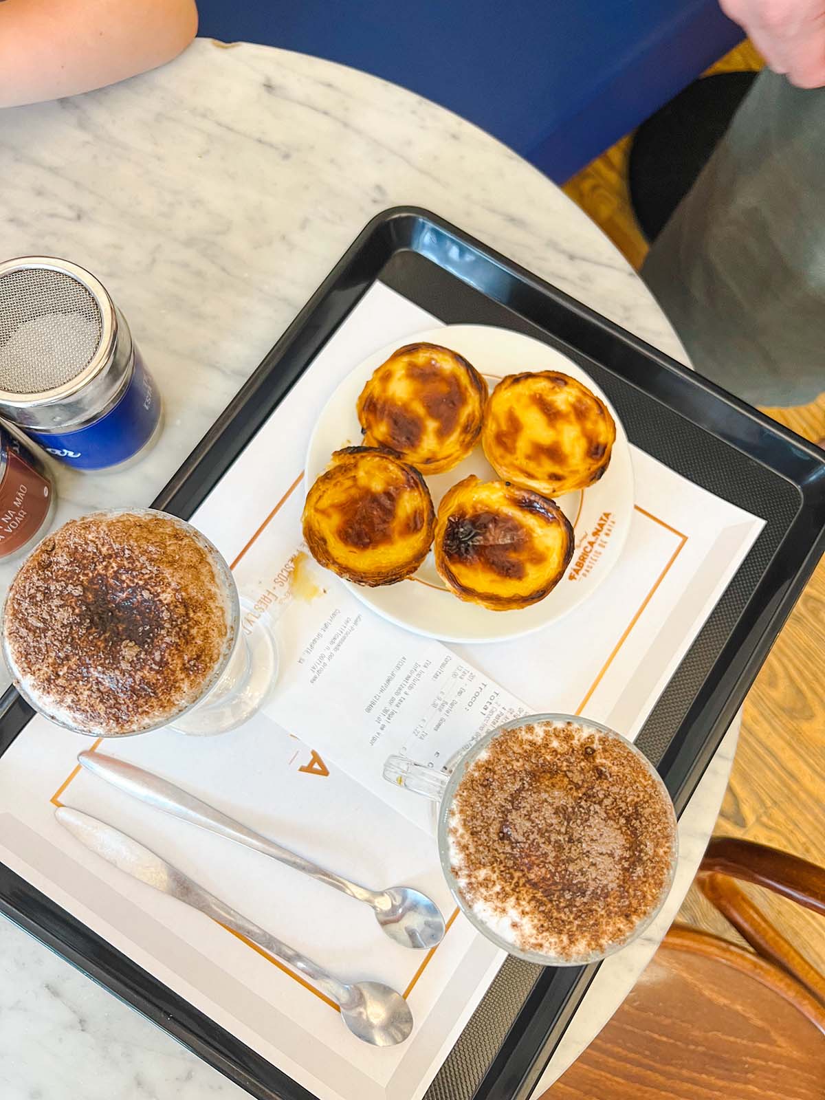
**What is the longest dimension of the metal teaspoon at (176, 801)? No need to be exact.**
197 mm

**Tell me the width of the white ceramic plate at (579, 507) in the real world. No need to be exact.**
163 mm

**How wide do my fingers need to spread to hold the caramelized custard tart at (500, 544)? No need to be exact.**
66 mm

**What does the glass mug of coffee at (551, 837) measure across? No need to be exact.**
107 mm

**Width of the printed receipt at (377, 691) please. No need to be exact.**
77 mm

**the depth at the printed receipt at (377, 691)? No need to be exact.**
569 mm

